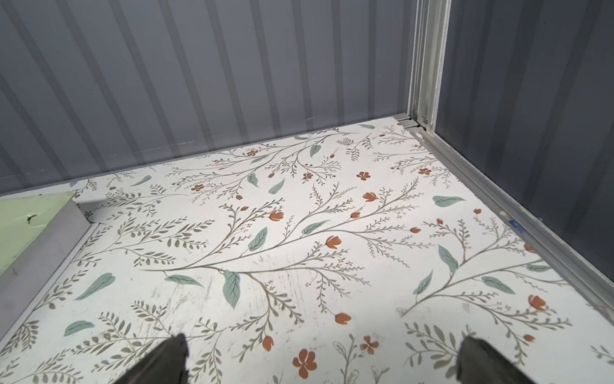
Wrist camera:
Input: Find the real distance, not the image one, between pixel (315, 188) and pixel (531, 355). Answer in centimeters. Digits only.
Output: 24.2
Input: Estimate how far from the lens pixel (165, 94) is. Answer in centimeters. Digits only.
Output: 45.4
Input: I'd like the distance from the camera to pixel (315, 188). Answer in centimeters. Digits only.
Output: 35.1
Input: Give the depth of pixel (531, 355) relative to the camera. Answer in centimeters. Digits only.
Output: 18.0
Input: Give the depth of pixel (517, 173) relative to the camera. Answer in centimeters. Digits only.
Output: 34.4
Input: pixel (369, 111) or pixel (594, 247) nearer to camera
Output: pixel (594, 247)
